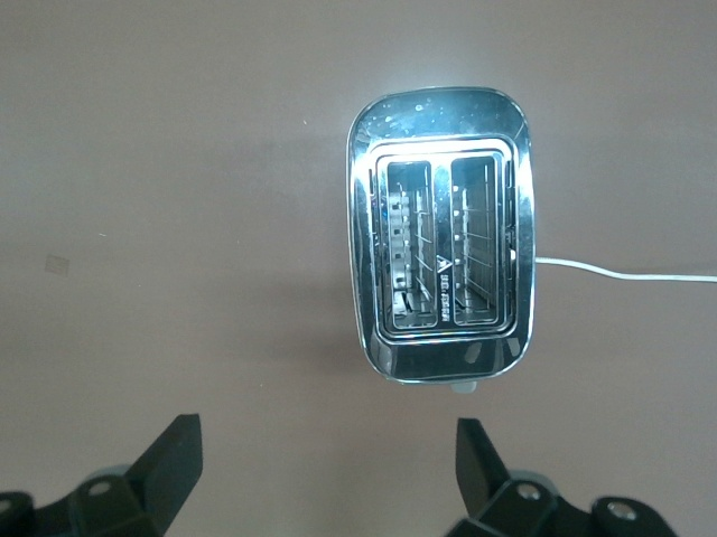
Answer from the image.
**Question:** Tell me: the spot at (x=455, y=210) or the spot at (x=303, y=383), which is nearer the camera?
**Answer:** the spot at (x=455, y=210)

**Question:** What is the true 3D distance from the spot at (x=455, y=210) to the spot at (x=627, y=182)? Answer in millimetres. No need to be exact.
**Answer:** around 248 millimetres

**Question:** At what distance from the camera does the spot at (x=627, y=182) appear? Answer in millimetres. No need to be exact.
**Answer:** around 529 millimetres

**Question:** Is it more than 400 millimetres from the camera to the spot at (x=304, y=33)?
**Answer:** yes

